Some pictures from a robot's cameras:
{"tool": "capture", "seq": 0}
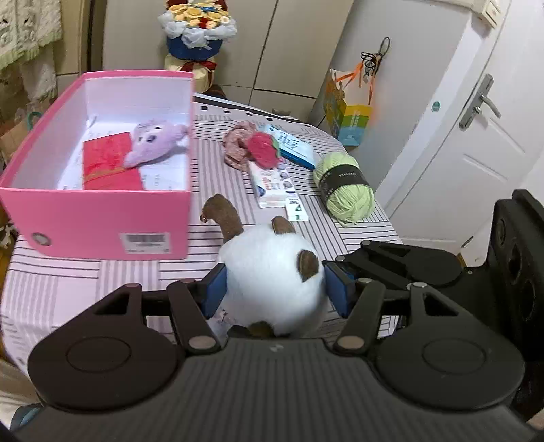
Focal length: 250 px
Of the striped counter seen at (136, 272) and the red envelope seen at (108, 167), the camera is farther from the red envelope.
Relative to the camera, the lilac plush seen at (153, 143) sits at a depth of 32.9 cm.
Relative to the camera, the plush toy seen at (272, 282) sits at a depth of 13.2 cm.
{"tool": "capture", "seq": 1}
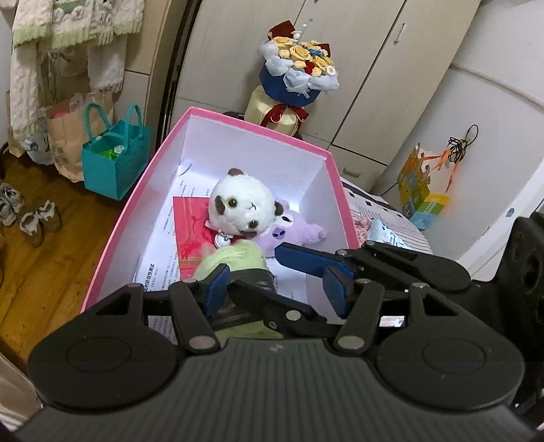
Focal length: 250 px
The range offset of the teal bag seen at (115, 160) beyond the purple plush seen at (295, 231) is 43.6 cm.
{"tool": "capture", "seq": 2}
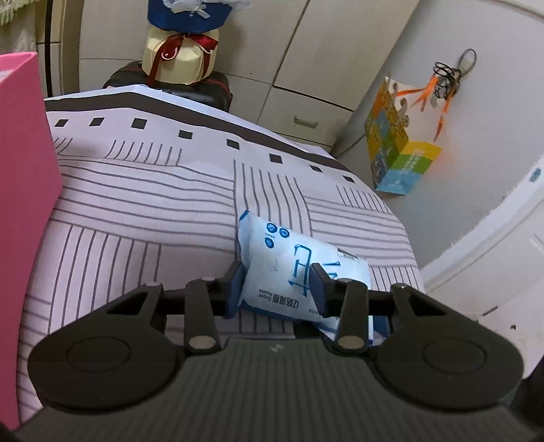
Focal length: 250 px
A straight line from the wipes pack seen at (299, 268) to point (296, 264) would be 0.3 cm long.
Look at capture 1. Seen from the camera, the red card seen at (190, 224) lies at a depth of 30.6 cm.
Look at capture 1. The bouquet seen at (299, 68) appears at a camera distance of 63.7 cm.
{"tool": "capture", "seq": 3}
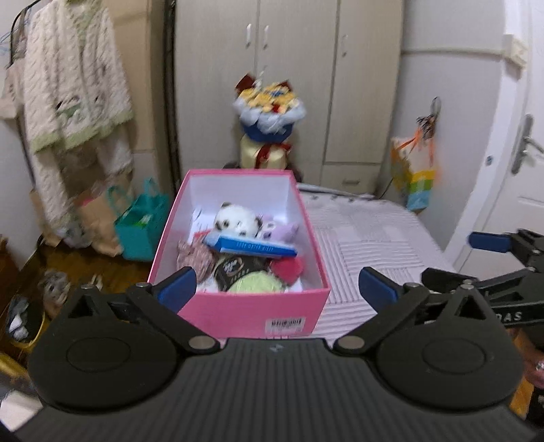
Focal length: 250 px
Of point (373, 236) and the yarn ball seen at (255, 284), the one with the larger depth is point (373, 236).
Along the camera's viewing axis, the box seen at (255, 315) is 28.0 cm out.
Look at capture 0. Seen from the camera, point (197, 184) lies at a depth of 36.2 cm.
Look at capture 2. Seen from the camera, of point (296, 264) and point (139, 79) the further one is point (139, 79).
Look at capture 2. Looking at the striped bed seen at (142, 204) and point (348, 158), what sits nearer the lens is the striped bed seen at (142, 204).
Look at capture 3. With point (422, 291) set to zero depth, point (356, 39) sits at 85.3 cm.
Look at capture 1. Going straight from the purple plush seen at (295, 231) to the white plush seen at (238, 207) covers 8.9 cm.
